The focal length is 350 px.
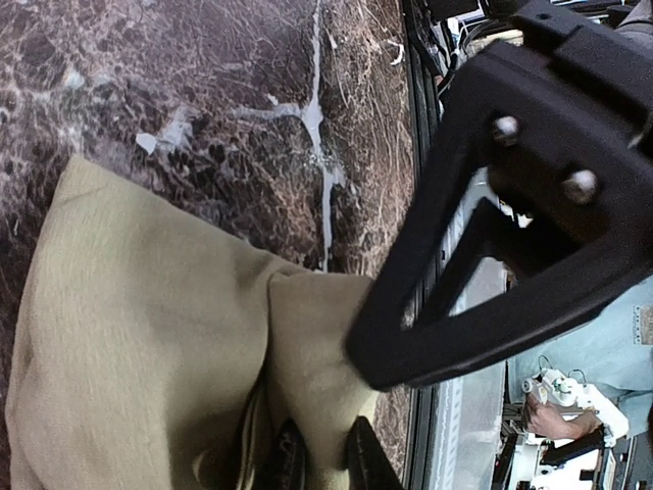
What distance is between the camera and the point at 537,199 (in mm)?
70

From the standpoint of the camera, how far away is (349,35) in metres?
0.175

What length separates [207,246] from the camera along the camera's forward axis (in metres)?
0.087

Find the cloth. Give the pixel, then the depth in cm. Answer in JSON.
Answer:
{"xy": [144, 338], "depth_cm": 6.9}

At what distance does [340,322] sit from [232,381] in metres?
0.032

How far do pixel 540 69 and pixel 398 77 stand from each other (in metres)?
0.188

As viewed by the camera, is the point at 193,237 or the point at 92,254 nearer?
the point at 92,254

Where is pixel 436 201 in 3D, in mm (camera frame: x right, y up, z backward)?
(27, 10, -77)

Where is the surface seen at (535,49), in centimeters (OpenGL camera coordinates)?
(5.6, 5.1, -6.8)

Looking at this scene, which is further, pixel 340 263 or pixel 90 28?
pixel 340 263

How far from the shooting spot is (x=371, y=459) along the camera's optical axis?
6.8cm

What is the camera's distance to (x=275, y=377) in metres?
0.087

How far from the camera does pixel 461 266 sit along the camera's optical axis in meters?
0.112

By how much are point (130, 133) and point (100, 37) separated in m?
0.027

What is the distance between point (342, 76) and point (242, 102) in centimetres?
7.8

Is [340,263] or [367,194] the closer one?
[340,263]

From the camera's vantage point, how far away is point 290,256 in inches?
4.61

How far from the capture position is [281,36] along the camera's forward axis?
0.123m
